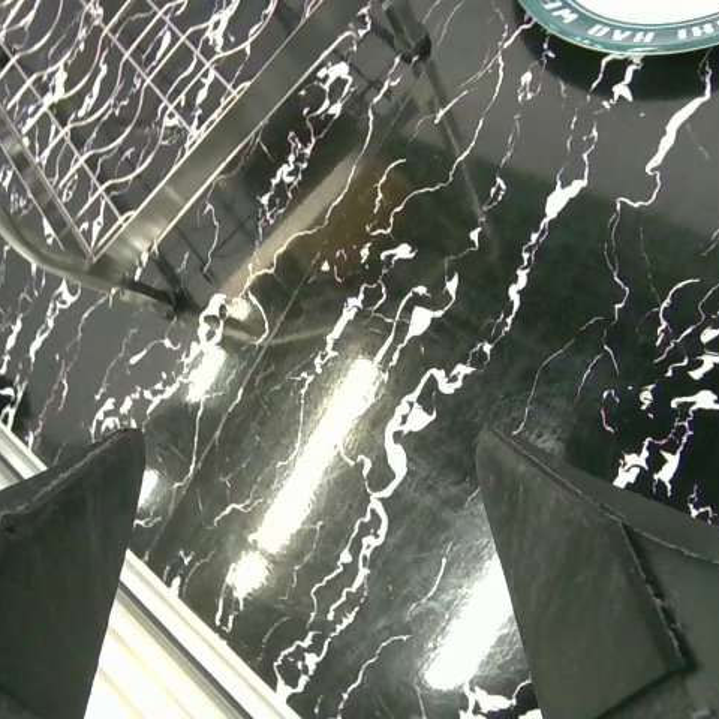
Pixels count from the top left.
From the fingertips, how far forward (along the gripper axis) is the plate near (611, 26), in centimetres? Roughly is fine. Reply in plain English.
In the gripper's forward direction, the gap from the tips to the plate measures 28 cm.
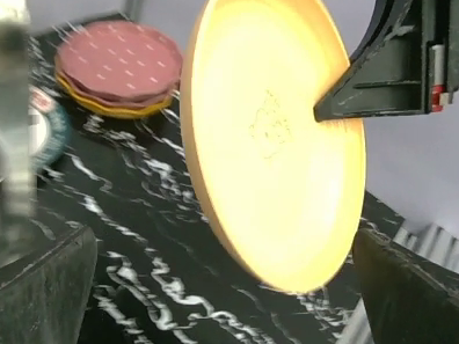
From the fingertips, how far forward (along the gripper axis) is the yellow plate near (276, 176), in centimetres? Roughly is fine. Reply in plain English.
In the gripper's forward direction, the gap from the tips to the yellow plate near (276, 176) measures 13 cm.
